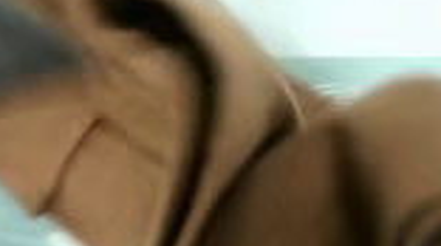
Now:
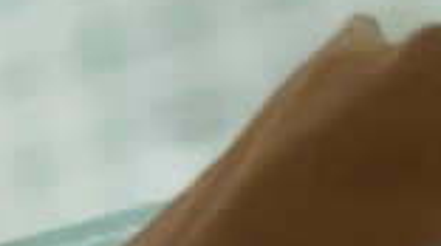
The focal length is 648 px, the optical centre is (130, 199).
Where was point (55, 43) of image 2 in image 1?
out of view
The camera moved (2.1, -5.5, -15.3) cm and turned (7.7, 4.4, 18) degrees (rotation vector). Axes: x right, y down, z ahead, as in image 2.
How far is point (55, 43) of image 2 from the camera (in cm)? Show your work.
Same point in image 1: out of view, so can't triangulate
Depth by eye ≈ 57.2 cm
